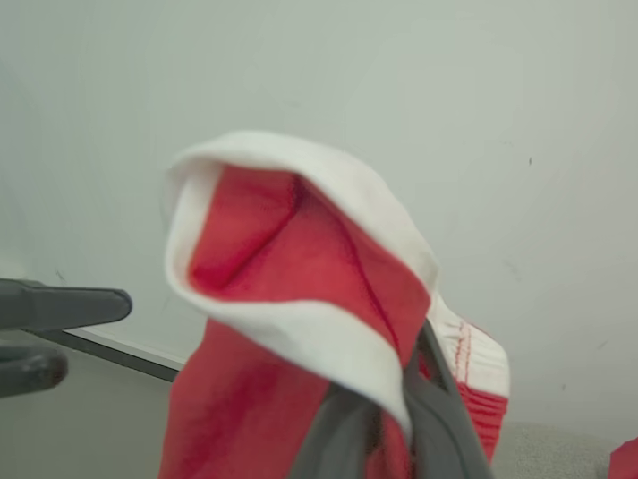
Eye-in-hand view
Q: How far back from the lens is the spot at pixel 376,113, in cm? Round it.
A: 56cm
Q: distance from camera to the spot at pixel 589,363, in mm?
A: 491mm
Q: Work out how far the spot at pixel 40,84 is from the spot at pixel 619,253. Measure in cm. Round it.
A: 87cm
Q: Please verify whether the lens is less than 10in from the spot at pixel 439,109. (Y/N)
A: N
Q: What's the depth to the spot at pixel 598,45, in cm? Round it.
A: 43cm
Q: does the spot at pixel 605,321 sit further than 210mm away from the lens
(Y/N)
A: Y
